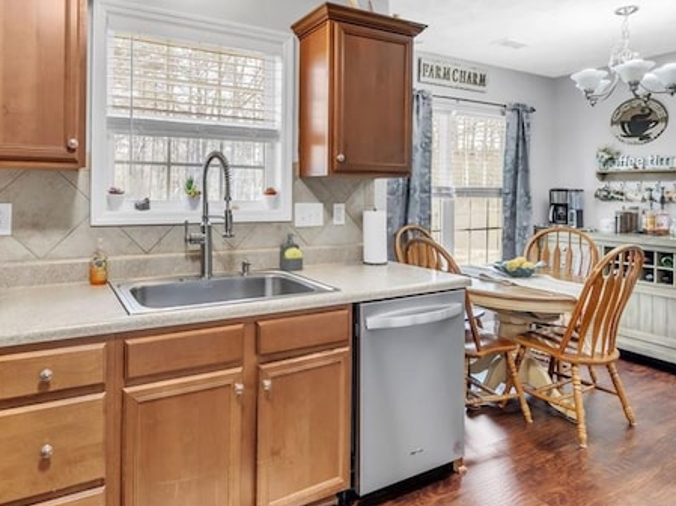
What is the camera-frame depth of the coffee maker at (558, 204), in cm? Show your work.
Opposite edges: (559, 188), (558, 225)
True span across the view ≈ 35.6 cm
Span in pixels = √((559 - 558)² + (225 - 188)²) = 37 px
Focal length ≈ 460 px
Depth = focal length · true span / span in pixels = 460 · 35.6 / 37 = 442.6 cm
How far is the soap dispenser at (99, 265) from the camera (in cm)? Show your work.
Opposite edges: (98, 239), (98, 285)
True span across the view ≈ 19.3 cm
Span in pixels = 285 - 239 = 46 px
Depth = focal length · true span / span in pixels = 460 · 19.3 / 46 = 193.0 cm
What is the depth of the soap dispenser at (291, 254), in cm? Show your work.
Opposite edges: (291, 233), (291, 271)
True span across the view ≈ 18.9 cm
Span in pixels = 271 - 233 = 38 px
Depth = focal length · true span / span in pixels = 460 · 18.9 / 38 = 228.8 cm
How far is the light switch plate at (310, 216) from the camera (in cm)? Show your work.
Opposite edges: (293, 215), (324, 215)
True span across the view ≈ 16.7 cm
Span in pixels = 324 - 293 = 31 px
Depth = focal length · true span / span in pixels = 460 · 16.7 / 31 = 247.8 cm
